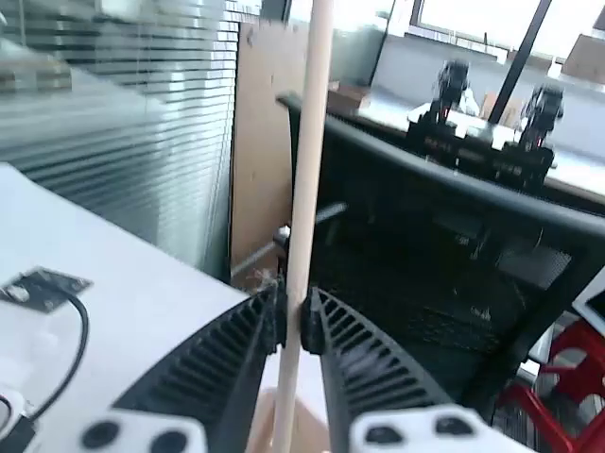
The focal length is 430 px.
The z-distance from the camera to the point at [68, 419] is 33 centimeters.
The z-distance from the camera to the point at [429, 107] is 107 centimeters.
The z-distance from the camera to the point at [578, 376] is 129 centimeters.
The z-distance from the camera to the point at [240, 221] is 120 centimeters.
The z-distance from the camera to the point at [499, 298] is 60 centimeters.
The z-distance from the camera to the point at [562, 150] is 158 centimeters.
